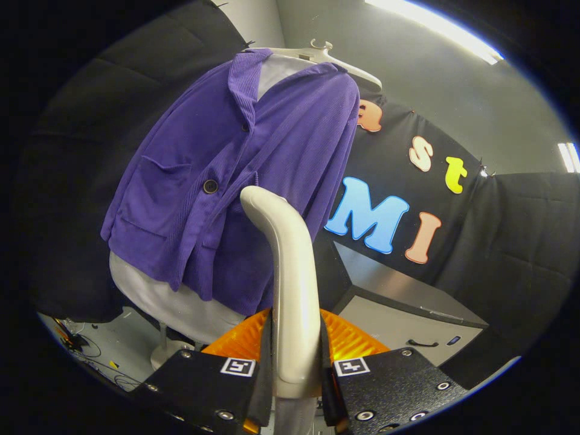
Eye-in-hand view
The distance from the camera to the spot at <389, 338> is 26cm.
The distance from the camera to the grey cabinet at <410, 319> is 25cm.
The distance from the camera to the purple button-up jacket at <217, 181> is 27cm.
